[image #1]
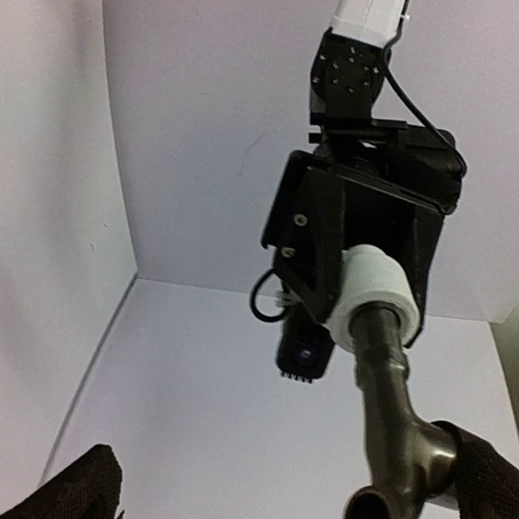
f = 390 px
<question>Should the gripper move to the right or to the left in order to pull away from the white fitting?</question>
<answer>left</answer>
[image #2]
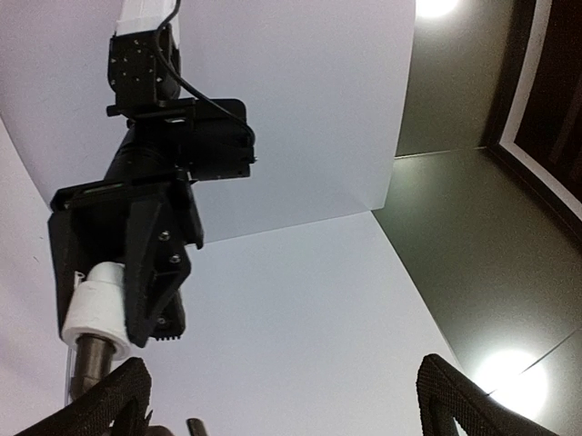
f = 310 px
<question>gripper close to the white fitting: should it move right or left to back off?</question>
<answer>right</answer>
